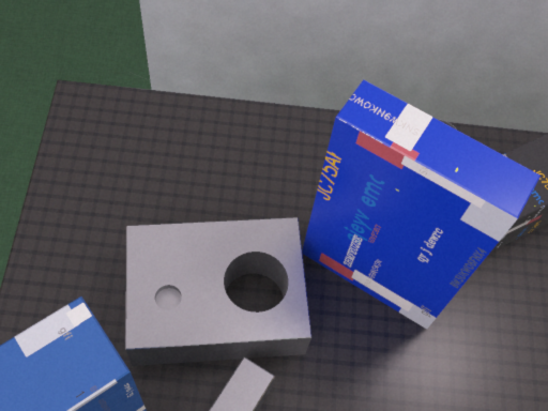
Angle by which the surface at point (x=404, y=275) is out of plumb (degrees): 0
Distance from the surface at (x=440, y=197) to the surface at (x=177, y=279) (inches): 7.6
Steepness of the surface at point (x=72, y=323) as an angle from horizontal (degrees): 0
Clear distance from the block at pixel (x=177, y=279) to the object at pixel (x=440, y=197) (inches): 0.2
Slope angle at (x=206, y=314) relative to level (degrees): 0
